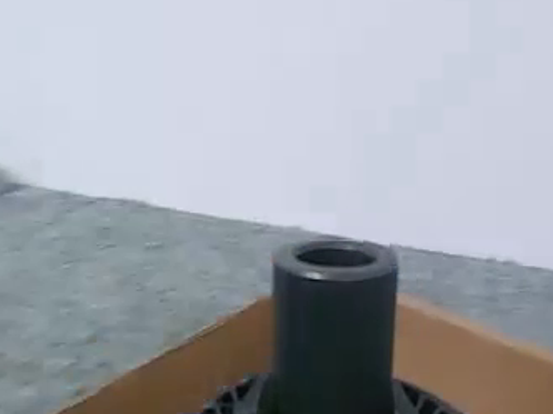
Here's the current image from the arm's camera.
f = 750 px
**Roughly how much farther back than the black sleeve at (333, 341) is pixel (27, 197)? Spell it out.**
thirty-nine centimetres

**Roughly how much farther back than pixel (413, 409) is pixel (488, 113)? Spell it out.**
twenty-six centimetres

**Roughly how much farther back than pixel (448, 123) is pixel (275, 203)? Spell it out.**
six centimetres

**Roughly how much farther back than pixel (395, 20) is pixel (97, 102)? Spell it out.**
nine centimetres

